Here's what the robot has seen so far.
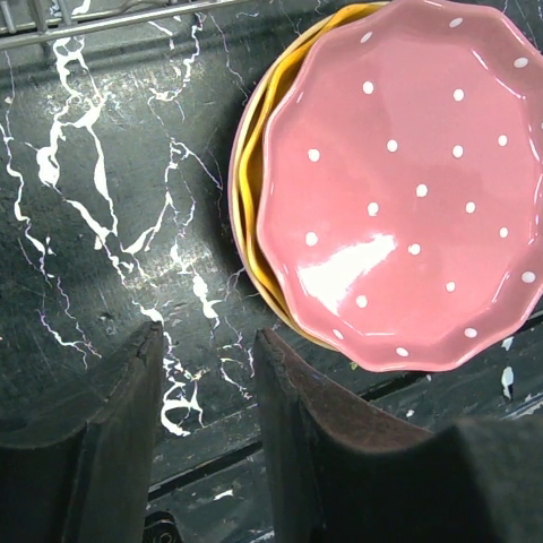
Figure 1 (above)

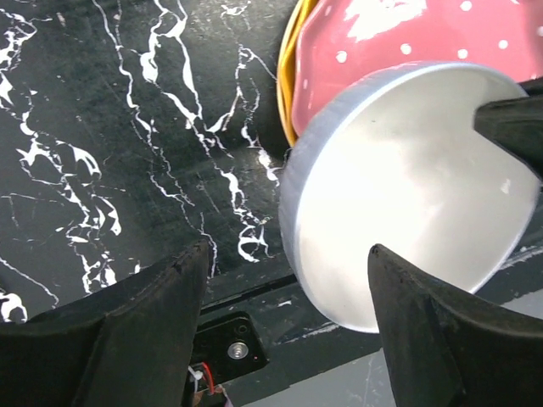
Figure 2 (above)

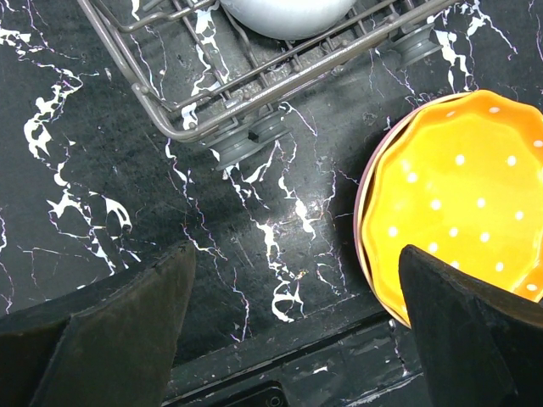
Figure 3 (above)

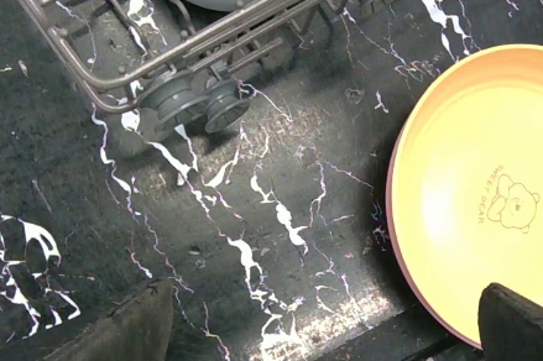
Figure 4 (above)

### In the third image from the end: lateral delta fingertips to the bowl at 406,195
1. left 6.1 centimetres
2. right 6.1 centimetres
2. right 6.1 centimetres

